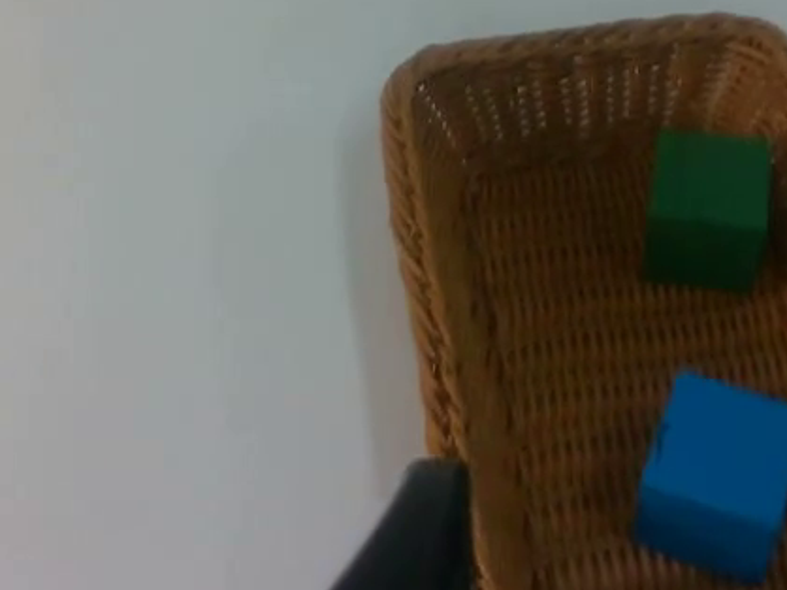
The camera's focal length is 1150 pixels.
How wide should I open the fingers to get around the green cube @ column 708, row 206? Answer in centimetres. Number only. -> 4.9
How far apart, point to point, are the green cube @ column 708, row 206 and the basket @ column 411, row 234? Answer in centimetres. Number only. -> 12.3
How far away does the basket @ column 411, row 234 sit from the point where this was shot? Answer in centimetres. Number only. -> 46.2
